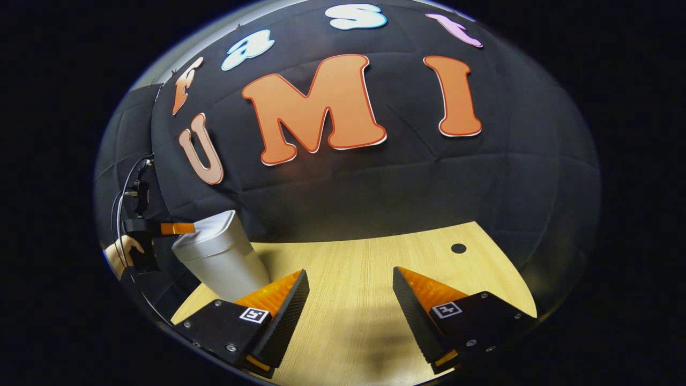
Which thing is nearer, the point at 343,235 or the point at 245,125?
the point at 245,125

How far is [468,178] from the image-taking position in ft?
1.640

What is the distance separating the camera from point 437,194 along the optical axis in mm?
548

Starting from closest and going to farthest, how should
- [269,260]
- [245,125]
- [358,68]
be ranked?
[358,68]
[245,125]
[269,260]

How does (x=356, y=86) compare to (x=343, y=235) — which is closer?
(x=356, y=86)

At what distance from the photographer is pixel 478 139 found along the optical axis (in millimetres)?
423

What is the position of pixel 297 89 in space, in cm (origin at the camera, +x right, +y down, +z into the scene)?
(-13.6, -36.1, 40.8)

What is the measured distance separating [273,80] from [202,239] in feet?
1.828

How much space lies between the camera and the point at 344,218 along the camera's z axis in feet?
2.083

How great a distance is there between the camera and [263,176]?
57.2cm

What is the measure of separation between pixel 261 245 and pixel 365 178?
636 millimetres

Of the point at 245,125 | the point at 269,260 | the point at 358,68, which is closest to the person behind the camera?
the point at 358,68

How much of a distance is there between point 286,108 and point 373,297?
0.690 m

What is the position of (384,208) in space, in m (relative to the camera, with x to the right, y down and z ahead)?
(0.145, 0.047, 0.598)

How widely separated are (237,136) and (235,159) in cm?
10.1

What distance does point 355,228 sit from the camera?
656 mm

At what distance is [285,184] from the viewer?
581 millimetres

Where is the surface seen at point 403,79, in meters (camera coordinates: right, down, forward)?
(0.175, -0.390, 0.369)

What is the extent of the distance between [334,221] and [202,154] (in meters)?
0.642

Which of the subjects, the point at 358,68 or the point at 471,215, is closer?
the point at 358,68

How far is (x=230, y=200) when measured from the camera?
0.641 metres

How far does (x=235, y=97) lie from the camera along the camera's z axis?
418 millimetres

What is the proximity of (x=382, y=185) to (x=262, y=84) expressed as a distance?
55.5 cm
